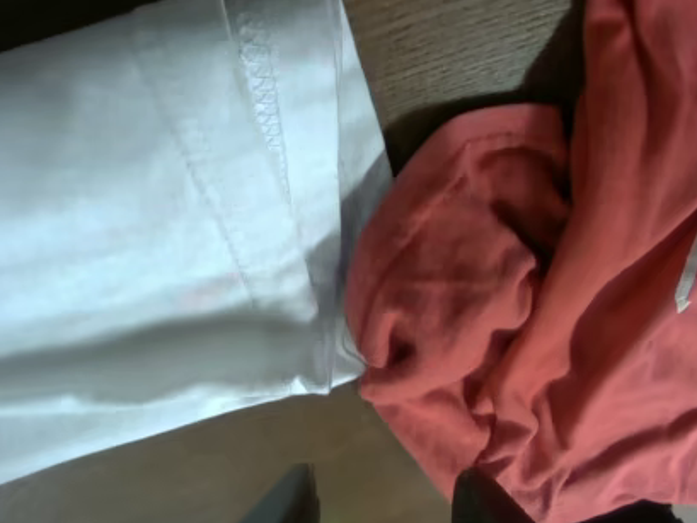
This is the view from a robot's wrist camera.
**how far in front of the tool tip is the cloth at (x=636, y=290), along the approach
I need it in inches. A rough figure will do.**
Roughly 4 inches.

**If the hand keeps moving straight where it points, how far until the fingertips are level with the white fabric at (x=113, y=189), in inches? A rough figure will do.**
Roughly 2 inches.

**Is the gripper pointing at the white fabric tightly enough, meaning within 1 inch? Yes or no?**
No.

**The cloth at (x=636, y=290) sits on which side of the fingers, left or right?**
Right.

